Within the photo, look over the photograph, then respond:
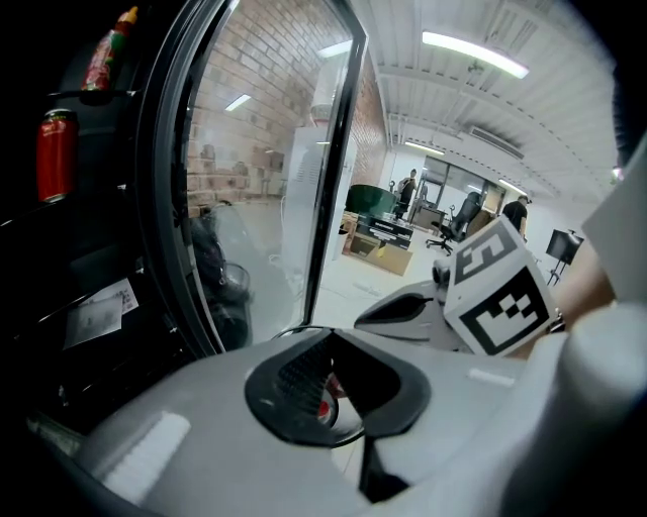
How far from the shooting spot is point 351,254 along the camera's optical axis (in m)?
1.370

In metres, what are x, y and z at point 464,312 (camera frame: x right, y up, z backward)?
(0.082, -0.033, -0.069)

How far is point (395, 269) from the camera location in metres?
1.223

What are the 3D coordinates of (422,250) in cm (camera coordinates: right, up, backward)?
(143.7, 9.0, -208.0)

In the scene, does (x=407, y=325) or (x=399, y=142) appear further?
(x=399, y=142)

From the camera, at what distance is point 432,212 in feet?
12.115

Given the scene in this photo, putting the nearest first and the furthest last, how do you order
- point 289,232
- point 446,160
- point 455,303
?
1. point 455,303
2. point 289,232
3. point 446,160

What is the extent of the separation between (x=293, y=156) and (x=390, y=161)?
475.0 centimetres

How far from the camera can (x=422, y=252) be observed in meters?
1.973

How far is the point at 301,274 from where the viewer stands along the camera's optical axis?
18.40 inches

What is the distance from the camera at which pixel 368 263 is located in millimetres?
1312

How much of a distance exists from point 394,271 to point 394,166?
4024 millimetres

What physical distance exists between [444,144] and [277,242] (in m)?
5.188

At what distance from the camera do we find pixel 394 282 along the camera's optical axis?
3.618ft

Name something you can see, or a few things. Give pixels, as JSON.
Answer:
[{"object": "red-and-white bottle", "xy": [324, 406]}, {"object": "sauce bottle", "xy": [110, 52]}, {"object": "red can", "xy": [56, 157]}]

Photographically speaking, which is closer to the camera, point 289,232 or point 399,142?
point 289,232

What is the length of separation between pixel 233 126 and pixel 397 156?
5.010 meters

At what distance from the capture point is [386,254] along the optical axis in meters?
1.224
